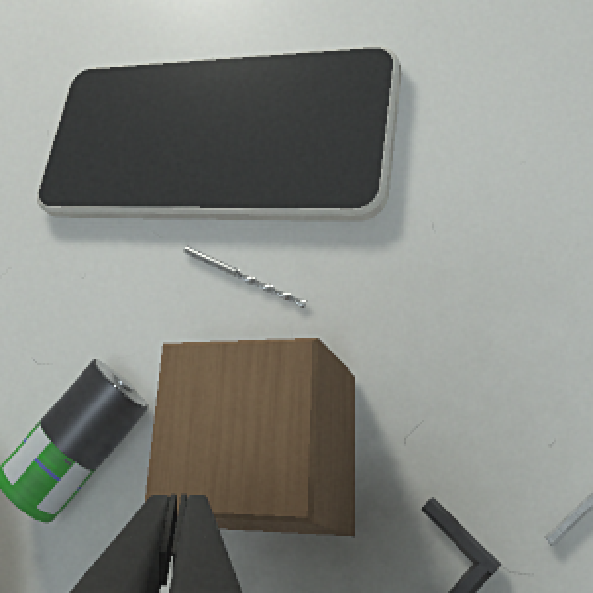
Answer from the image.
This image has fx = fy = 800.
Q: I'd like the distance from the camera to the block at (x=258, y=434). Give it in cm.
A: Maybe 22.3 cm.
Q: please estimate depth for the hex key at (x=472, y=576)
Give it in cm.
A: 23.8 cm, roughly.
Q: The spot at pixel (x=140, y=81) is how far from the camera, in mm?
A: Approximately 331 mm.
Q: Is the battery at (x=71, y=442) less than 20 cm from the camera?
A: No
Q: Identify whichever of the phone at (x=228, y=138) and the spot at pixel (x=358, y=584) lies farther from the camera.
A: The phone at (x=228, y=138) is farther.
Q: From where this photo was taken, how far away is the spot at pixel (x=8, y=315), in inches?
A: Around 12.6 in.
